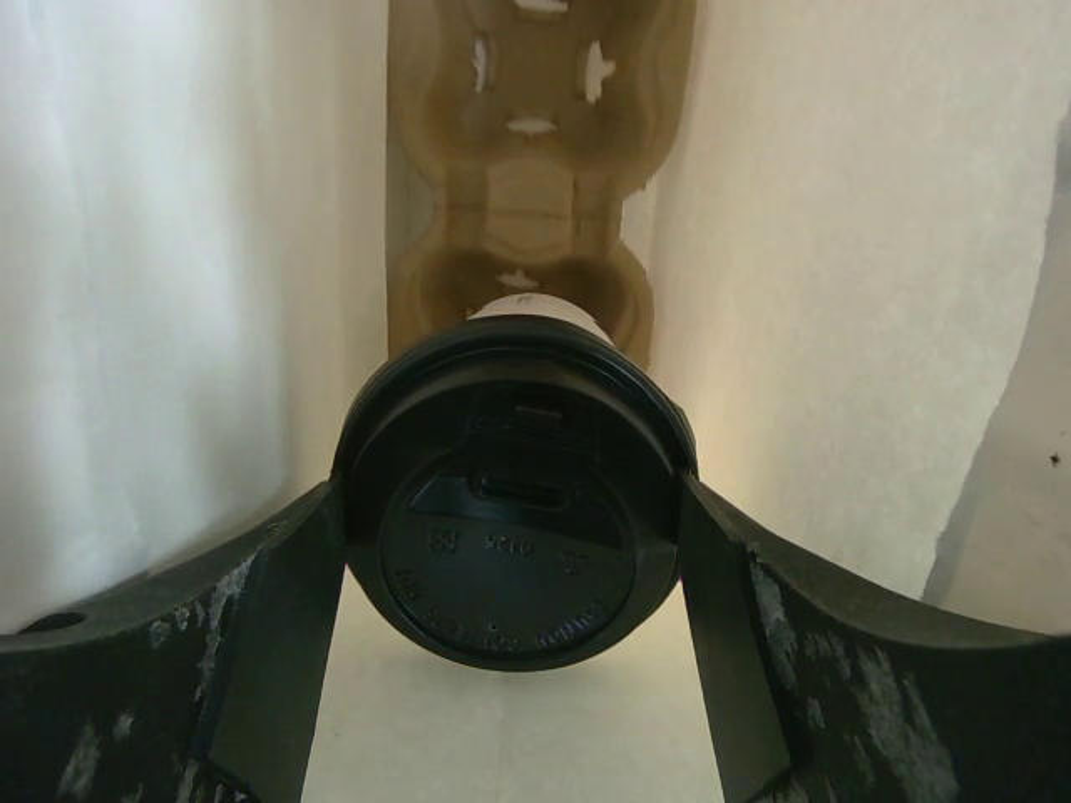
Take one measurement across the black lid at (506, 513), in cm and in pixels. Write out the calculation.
True span ≈ 8.6 cm
Endpoints: (482, 666), (537, 318)
Apparent span = √((537 − 482)² + (666 − 318)²) = 352 px
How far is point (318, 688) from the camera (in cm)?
12.2
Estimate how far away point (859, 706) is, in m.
0.062
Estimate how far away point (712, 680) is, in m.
0.117
